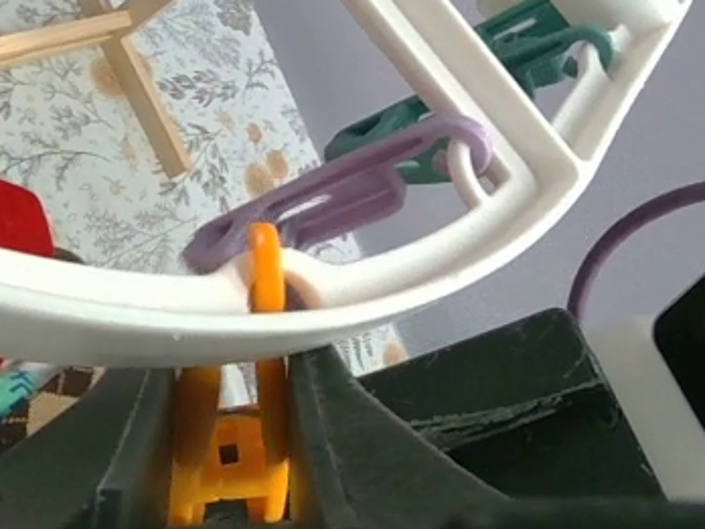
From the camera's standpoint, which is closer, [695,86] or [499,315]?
[695,86]

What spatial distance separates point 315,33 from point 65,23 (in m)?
0.324

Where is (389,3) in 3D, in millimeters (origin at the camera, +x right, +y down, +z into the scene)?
(7, -48, 159)

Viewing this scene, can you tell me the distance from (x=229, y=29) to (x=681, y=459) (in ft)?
2.454

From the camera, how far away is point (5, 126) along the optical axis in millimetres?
622

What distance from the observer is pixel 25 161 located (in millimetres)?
626

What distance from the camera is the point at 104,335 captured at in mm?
101

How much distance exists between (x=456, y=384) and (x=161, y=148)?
1.901 feet

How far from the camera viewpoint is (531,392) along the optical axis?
20.5 centimetres

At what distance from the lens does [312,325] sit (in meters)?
0.116

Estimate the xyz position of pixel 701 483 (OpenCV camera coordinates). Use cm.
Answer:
(7.9, 5.0, 21.3)

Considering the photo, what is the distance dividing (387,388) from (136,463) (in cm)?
11.9

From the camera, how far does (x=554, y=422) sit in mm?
215

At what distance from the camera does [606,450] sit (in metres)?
0.210

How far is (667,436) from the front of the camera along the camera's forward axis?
0.219 m

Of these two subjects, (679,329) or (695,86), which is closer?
(679,329)

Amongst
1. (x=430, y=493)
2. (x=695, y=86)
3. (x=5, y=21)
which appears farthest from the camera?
(x=695, y=86)
